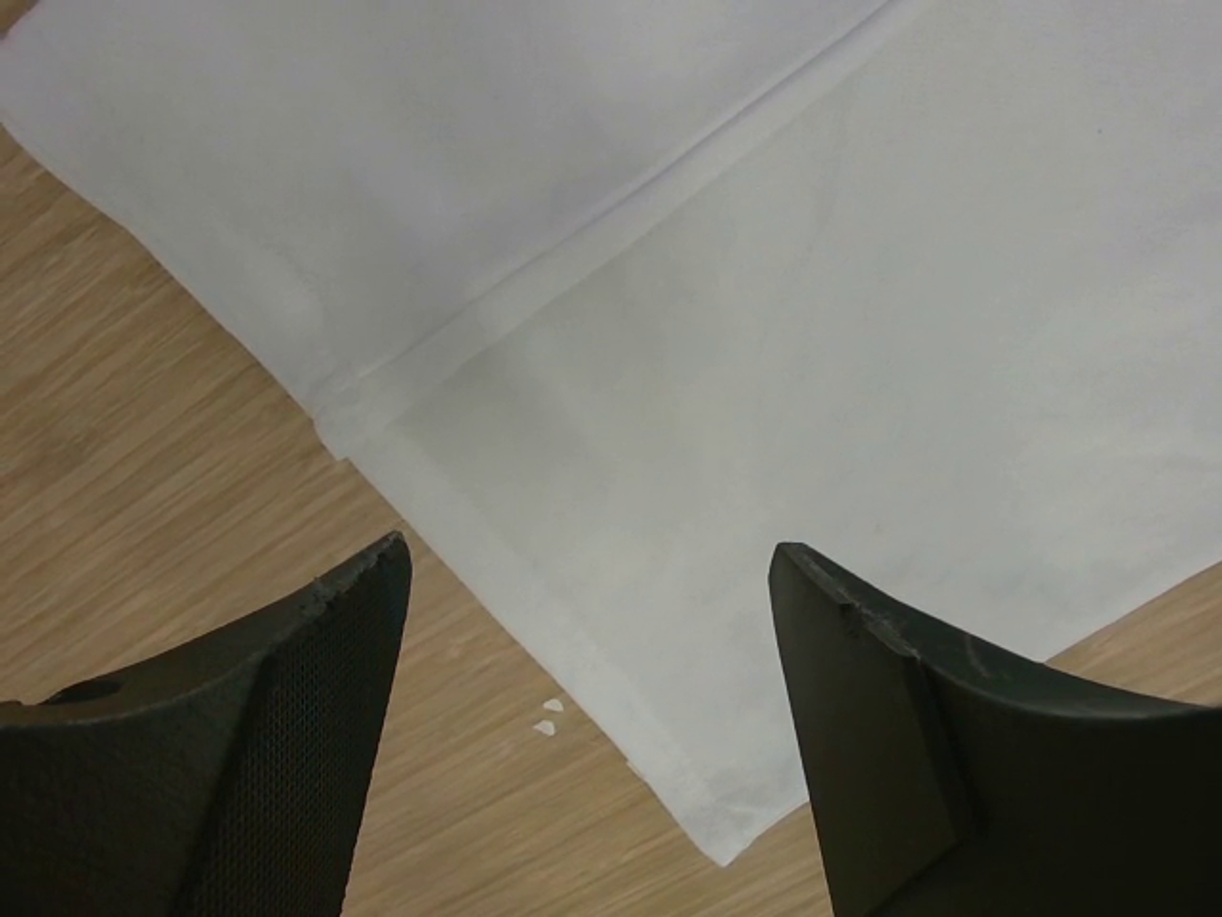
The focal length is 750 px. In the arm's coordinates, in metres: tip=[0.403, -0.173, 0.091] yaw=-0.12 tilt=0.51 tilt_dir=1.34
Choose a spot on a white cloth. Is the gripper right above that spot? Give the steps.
White cloth: pixel (919, 344)
Going straight down, the gripper lands at: (581, 431)
Offset right in the picture ≈ 0.099 m
Offset up in the picture ≈ 0.024 m
Picture right, in the arm's axes = (cos(yaw), sin(yaw)) = (cos(-0.12), sin(-0.12)) = (0.993, -0.120)
Picture up, in the arm's axes = (-sin(yaw), cos(yaw)) = (0.120, 0.993)
Move = offset right * picture right + offset up * picture up = 0.099 * (0.993, -0.120) + 0.024 * (0.120, 0.993) = (0.101, 0.012) m
Target = tip + move = (0.403, -0.173) + (0.101, 0.012) = (0.504, -0.161) m
Distance to move = sqrt(0.101^2 + 0.012^2) = 0.102 m
Lined up (within 0.02 m)? 0.102 >= 0.02, so no
